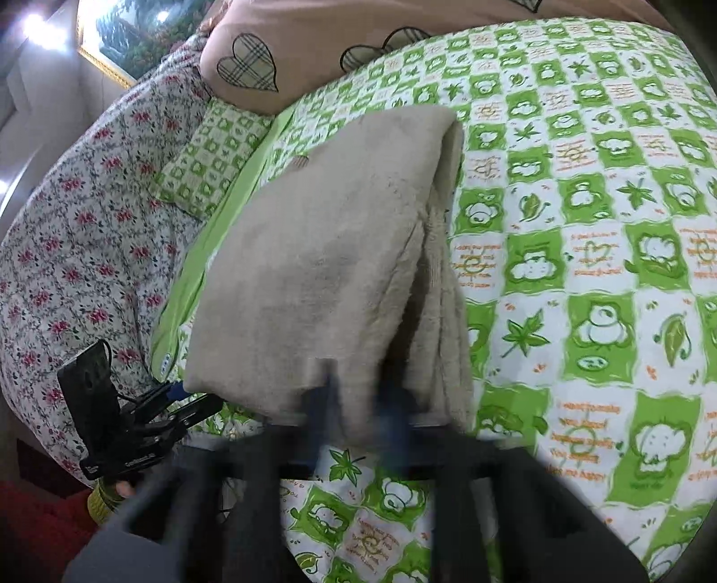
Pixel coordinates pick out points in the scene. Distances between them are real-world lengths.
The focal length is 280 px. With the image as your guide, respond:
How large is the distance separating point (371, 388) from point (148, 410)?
260mm

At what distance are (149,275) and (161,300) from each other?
3.22 inches

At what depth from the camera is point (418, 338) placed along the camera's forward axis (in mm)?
125

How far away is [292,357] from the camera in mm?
139

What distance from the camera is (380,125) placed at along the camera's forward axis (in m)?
0.210

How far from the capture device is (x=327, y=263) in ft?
0.471

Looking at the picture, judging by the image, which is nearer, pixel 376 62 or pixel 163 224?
pixel 376 62

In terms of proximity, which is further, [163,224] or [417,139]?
[163,224]

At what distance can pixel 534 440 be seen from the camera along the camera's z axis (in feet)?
0.312

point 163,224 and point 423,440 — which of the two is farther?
point 163,224

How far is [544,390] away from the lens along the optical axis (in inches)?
4.07

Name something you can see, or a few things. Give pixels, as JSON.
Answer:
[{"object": "floral cover", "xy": [75, 233]}]

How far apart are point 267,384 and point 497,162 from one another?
0.791 feet

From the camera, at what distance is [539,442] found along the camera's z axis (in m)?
0.093

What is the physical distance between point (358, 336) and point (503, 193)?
16.0 centimetres

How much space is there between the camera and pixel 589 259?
0.112 meters

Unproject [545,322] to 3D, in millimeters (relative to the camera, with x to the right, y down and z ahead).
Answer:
(97, 12, 119)

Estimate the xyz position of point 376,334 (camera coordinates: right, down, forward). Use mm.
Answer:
(8, 15, 113)
